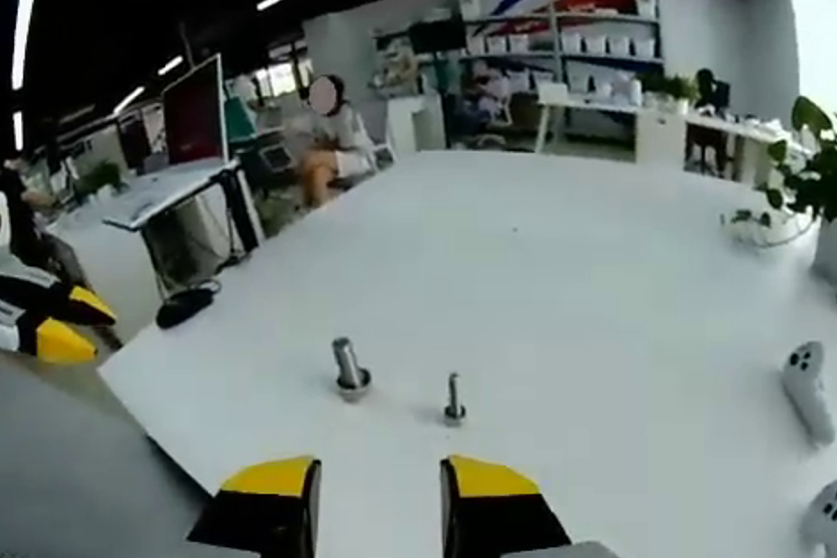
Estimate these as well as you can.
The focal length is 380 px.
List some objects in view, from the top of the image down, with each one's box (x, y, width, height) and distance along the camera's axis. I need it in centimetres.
black computer monitor: [409, 18, 58, 37], 336.8 cm
black computer monitor: [162, 55, 65, 110], 75.5 cm
white desk: [386, 92, 60, 66], 378.7 cm
white desk: [535, 96, 268, 89], 198.4 cm
white desk: [103, 160, 137, 71], 74.9 cm
green potted plant: [76, 162, 50, 37], 325.9 cm
black computer mouse: [156, 288, 59, 41], 58.5 cm
metal bolt: [332, 338, 39, 64], 36.3 cm
metal bolt: [444, 373, 22, 53], 32.0 cm

